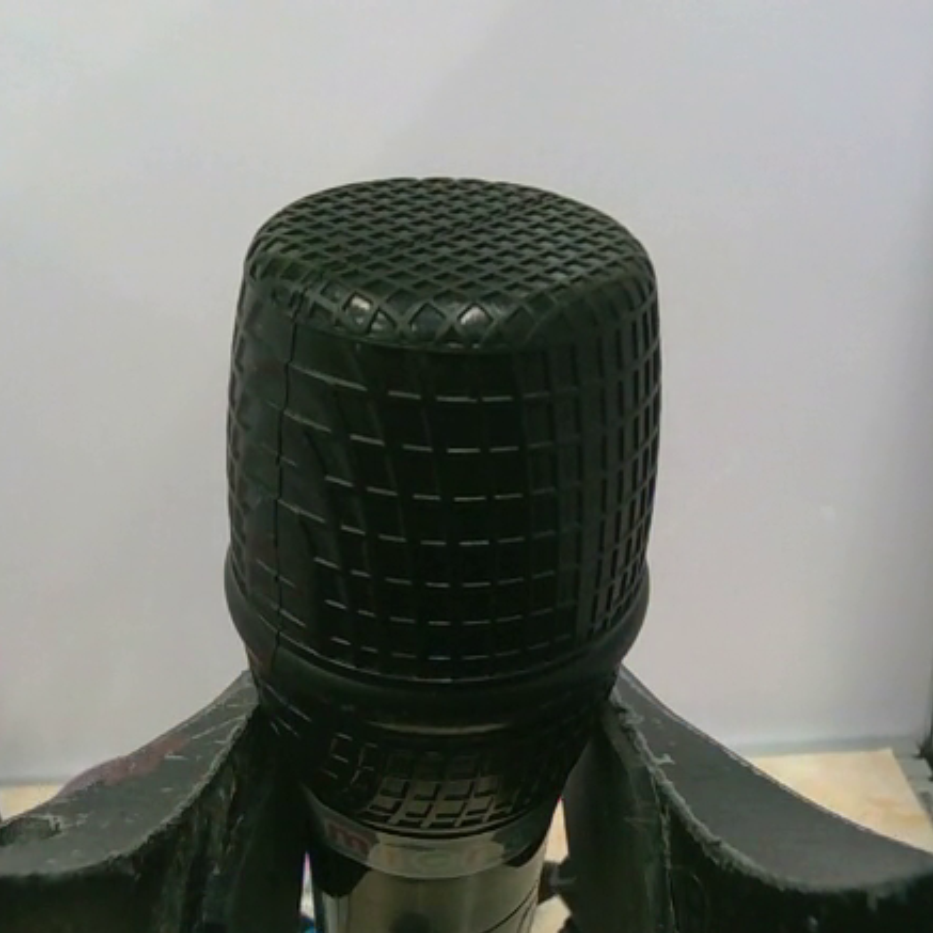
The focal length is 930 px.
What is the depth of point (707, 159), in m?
0.66
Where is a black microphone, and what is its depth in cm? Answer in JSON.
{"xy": [443, 425], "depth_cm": 7.5}
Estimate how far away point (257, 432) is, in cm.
8.4
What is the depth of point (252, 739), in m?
0.10
